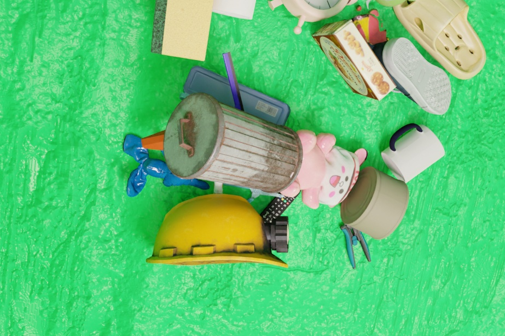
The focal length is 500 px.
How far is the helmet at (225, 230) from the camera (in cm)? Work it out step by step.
Endpoints: (146, 261), (286, 264)
Physical size ≈ 25.7 cm
Size in pixels = √((286 - 146)² + (264 - 261)²) = 140 px
Distance from the camera = focal length · physical size / size in pixels = 500 · 25.7 / 140 = 91.8 cm
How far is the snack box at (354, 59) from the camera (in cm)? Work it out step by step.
Endpoints: (328, 23), (380, 99)
Physical size ≈ 16.7 cm
Size in pixels = √((380 - 328)² + (99 - 23)²) = 92 px
Distance from the camera = focal length · physical size / size in pixels = 500 · 16.7 / 92 = 90.8 cm
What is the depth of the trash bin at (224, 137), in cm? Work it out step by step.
Endpoints: (164, 131), (302, 154)
Physical size ≈ 22.4 cm
Size in pixels = √((302 - 164)² + (154 - 131)²) = 140 px
Distance from the camera = focal length · physical size / size in pixels = 500 · 22.4 / 140 = 80.0 cm
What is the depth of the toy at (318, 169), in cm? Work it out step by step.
Endpoints: (333, 134), (303, 203)
Physical size ≈ 14.1 cm
Size in pixels = √((333 - 303)² + (203 - 134)²) = 75 px
Distance from the camera = focal length · physical size / size in pixels = 500 · 14.1 / 75 = 94.0 cm
